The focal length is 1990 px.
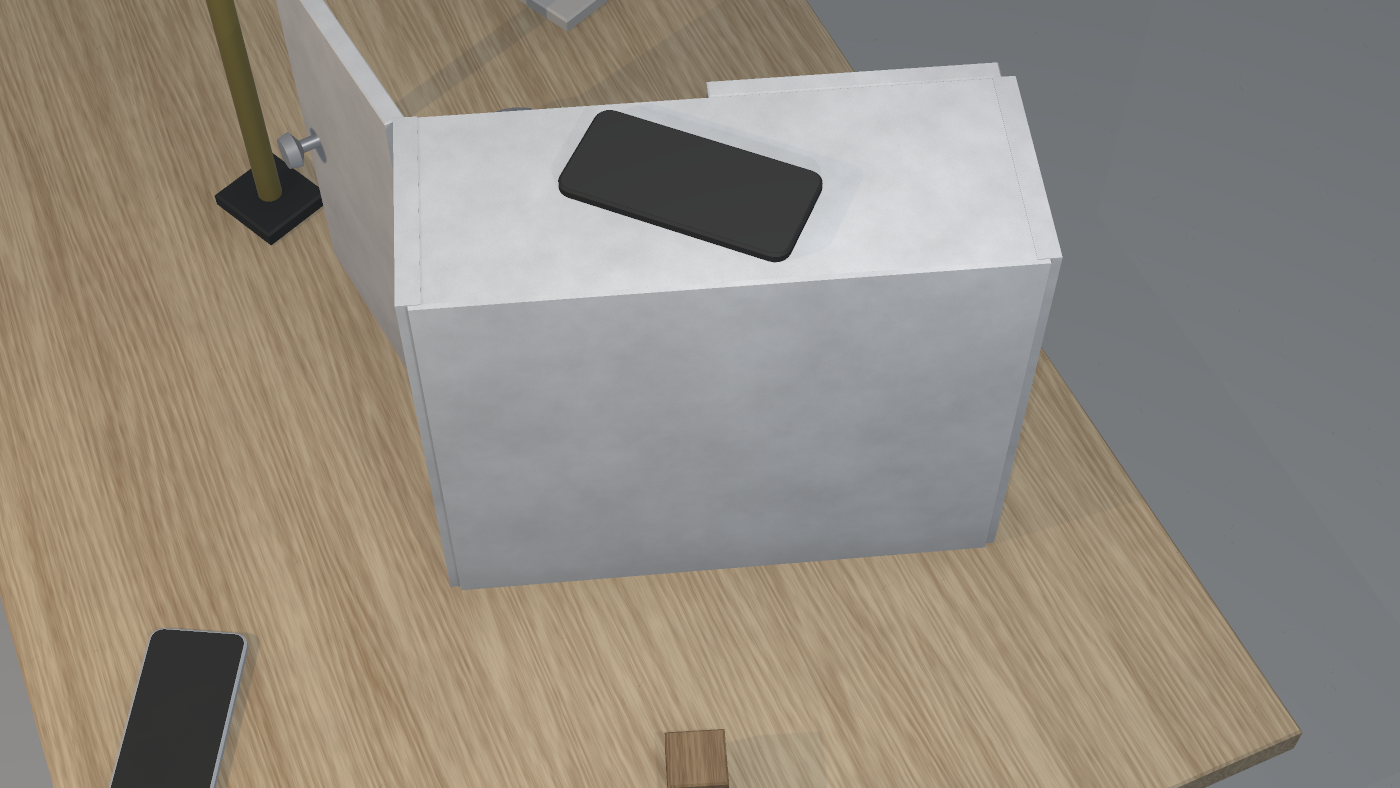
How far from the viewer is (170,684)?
1.398 m

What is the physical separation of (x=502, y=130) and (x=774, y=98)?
0.176 meters

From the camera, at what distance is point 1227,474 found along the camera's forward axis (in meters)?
2.279

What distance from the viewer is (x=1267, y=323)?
240.5cm

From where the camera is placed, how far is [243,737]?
138.3 cm

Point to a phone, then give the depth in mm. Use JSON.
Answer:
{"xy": [691, 185], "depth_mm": 1226}

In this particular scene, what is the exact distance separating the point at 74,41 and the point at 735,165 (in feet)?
2.661

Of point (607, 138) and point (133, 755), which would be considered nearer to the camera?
point (607, 138)

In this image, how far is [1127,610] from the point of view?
56.85 inches

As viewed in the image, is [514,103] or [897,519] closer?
[897,519]

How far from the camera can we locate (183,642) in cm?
141.7

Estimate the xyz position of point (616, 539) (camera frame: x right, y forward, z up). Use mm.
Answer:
(-59, 1415, -104)

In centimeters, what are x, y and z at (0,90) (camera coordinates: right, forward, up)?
(-61.3, 173.9, 26.6)

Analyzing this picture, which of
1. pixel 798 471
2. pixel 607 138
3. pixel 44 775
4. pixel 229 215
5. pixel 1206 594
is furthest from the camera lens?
pixel 44 775

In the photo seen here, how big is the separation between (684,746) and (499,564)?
198 millimetres

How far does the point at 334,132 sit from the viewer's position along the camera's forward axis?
4.651 feet

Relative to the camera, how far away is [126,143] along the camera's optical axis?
1.704 metres

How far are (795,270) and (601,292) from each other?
118mm
